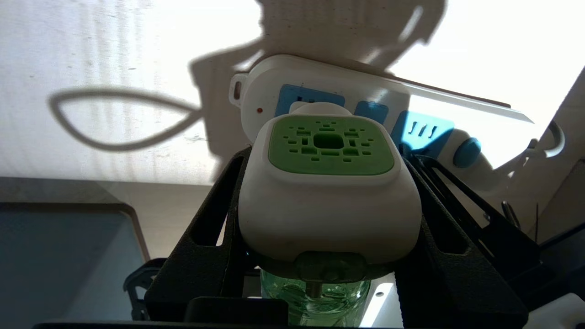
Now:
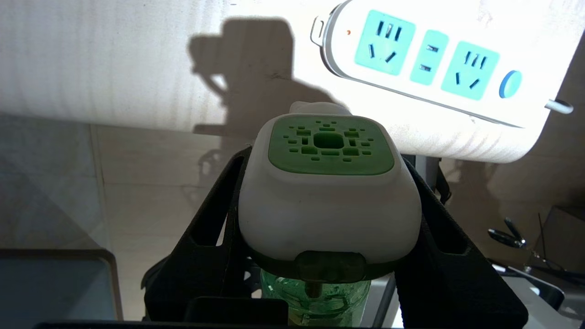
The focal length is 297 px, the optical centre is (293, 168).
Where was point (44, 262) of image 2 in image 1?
[73, 215]
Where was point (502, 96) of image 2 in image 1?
[457, 165]
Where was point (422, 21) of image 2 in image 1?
[351, 94]
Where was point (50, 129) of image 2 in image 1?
hidden
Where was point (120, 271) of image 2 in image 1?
[142, 221]
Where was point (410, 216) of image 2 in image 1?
on the gripper
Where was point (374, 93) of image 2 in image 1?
hidden
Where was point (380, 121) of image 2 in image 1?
hidden
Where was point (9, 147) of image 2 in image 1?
hidden
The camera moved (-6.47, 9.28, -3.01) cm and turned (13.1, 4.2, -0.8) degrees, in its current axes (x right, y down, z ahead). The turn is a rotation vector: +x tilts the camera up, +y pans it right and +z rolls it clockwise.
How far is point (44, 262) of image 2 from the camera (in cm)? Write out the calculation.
Match in image 1: (73, 215)
Lens distortion: small
Corrected for the turn = (73, 215) rotated by (-13.1, -4.2, 0.8) degrees = (19, 290)
Shift in y = 290 - 262 = 28 px
Pixels from centre = 290 - 168 = 122 px
Depth = (focal length * move down - pixels from centre * move ahead) / shift = (297 * 9.28 - 122 * (-3.01)) / 28 = (2756.16 - (-367.22)) / 28 = 3123.38 / 28 = 111.5 cm
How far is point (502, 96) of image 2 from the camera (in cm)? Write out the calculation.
Match in image 1: (457, 165)
Lens distortion: small
Corrected for the turn = (457, 165) rotated by (-13.1, -4.2, 0.8) degrees = (433, 235)
Shift in y = 235 - 96 = 139 px
Pixels from centre = 235 - 168 = 67 px
Depth = (focal length * move down - pixels from centre * move ahead) / shift = (297 * 9.28 - 67 * (-3.01)) / 139 = (2756.16 - (-201.67)) / 139 = 2957.83 / 139 = 21.3 cm
